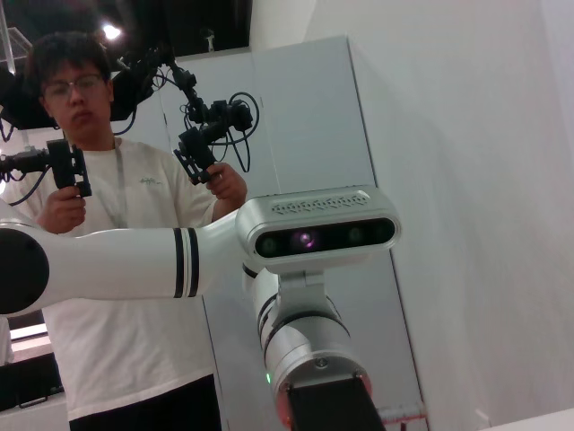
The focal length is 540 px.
The spot at <442, 131> is at a depth of 1.3m.
The operator located at <134, 350> is at a depth of 1.2m.
The spot at <343, 63> is at a depth of 1.7m.
The spot at <109, 411> is at a depth of 1.2m.
The spot at <448, 322> is at a depth of 1.4m.
The spot at <517, 294> is at a depth of 1.1m.
